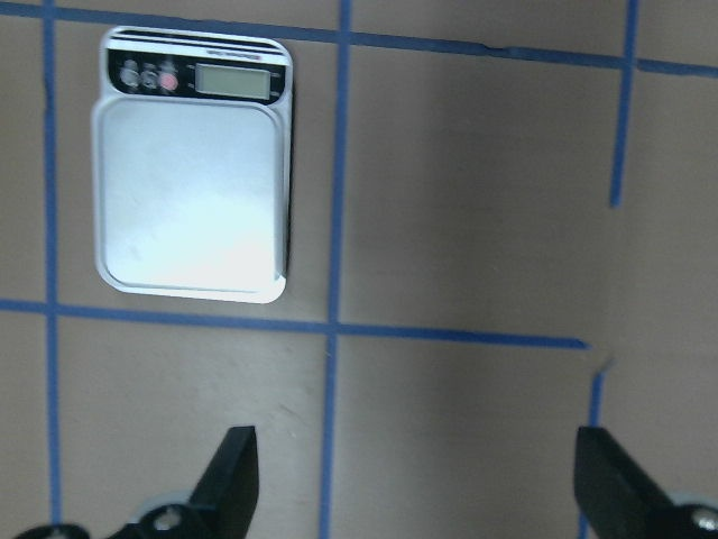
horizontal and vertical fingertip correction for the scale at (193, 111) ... 15.6 centimeters to the left, then 10.6 centimeters up.
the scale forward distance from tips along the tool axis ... 27.8 centimeters.
